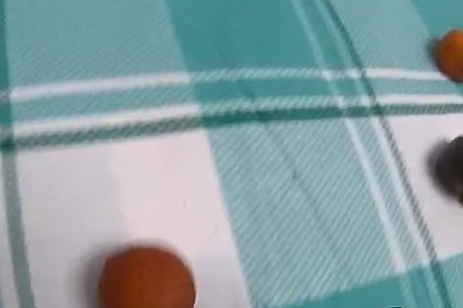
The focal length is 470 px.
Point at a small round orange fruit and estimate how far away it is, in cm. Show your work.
Position in the image: (145, 286)
Edge pixels: (98, 287), (194, 297)
Span in pixels = √((194 − 98)² + (297 − 287)²) = 97 px
True span ≈ 3.1 cm
Distance = focal length × true span / span in pixels = 470 × 3.1 / 97 = 15.0 cm
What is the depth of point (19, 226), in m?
0.163
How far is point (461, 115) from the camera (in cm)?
23.7
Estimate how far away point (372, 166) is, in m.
0.205
